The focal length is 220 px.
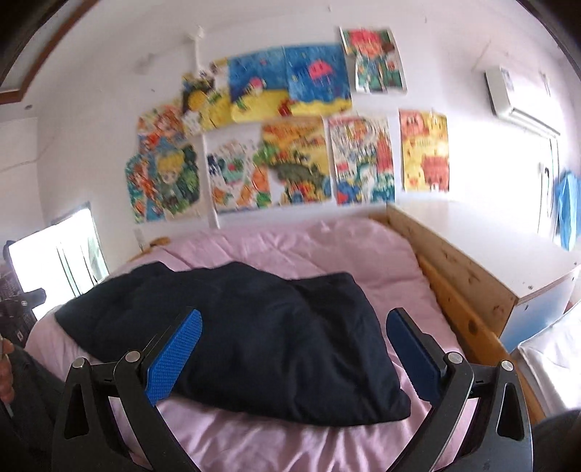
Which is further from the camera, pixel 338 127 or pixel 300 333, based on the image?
pixel 338 127

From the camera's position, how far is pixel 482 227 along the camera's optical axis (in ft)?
1.595

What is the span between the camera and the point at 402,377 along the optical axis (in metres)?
0.219

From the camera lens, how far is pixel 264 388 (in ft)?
0.572

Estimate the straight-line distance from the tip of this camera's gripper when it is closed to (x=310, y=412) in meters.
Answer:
0.121

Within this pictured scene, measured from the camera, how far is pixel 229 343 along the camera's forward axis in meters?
0.206

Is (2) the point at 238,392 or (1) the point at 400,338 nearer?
(1) the point at 400,338

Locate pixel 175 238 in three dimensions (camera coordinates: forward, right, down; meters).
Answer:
(1.070, -0.616, -0.040)

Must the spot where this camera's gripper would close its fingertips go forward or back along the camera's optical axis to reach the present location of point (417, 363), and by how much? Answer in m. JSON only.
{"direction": "back", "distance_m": 0.061}

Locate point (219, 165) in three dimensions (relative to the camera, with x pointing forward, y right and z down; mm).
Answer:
(912, -326, -359)

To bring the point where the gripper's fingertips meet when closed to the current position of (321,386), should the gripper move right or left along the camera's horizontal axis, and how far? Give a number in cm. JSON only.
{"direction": "right", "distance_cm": 2.7}

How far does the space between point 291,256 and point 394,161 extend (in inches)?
23.26

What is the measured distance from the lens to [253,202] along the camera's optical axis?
954 millimetres

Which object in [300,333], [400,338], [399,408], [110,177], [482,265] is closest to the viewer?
[400,338]

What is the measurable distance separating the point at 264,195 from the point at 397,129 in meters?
0.647

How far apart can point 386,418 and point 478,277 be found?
12.77 inches

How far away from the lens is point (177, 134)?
34.30 inches

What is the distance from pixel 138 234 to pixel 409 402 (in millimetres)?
1420

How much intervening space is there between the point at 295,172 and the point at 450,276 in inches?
27.64

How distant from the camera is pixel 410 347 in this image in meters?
0.076

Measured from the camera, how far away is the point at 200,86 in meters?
0.770

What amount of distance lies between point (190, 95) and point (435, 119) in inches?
44.02

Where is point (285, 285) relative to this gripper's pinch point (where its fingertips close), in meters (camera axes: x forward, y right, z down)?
(0.241, -0.013, 0.030)

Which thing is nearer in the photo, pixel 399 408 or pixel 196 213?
pixel 399 408

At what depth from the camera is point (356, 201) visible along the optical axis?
0.908 meters

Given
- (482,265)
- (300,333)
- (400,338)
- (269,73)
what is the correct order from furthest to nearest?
(269,73) > (482,265) > (300,333) > (400,338)

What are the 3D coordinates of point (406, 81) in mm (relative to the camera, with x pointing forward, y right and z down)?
(681, 498, -718)
